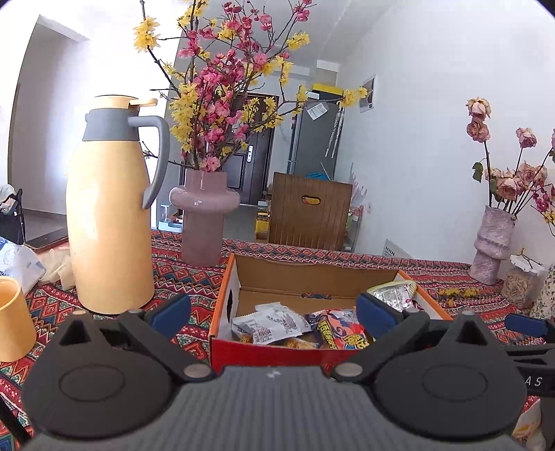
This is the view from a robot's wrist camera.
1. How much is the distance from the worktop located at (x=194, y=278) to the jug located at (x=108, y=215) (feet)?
About 0.8 ft
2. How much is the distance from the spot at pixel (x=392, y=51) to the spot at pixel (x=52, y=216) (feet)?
About 13.7 ft
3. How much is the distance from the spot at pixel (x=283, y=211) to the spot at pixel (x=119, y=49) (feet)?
About 9.0 ft
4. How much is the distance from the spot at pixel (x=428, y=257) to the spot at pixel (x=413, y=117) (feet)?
About 2.9 ft
